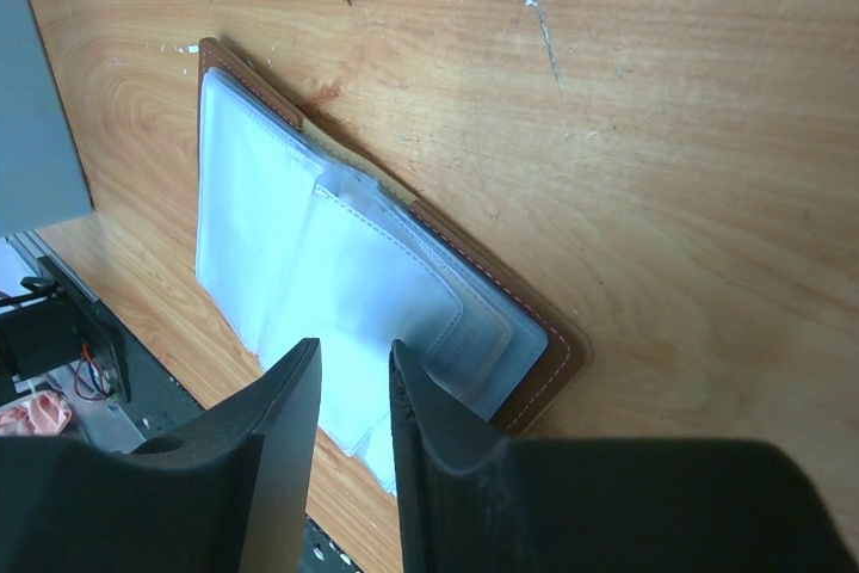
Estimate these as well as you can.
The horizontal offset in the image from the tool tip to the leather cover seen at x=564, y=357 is 5 centimetres right.
